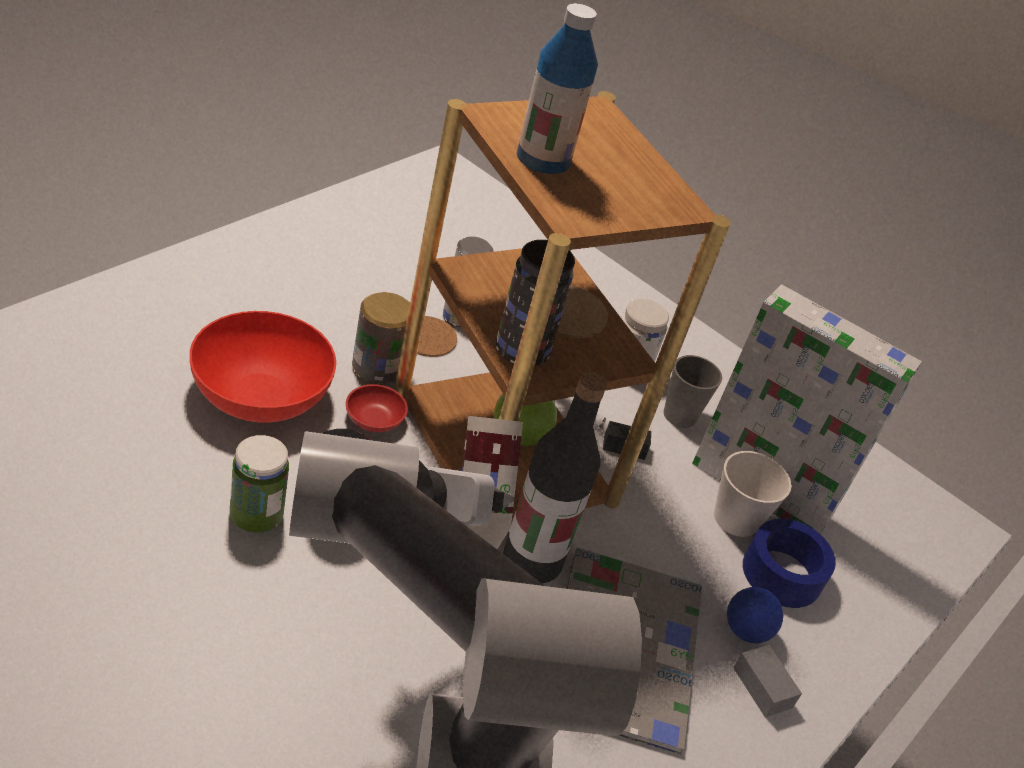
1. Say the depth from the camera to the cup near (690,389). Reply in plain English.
About 5.4 feet.
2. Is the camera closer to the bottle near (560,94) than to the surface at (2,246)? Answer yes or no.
yes
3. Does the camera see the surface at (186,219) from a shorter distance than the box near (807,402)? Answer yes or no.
no
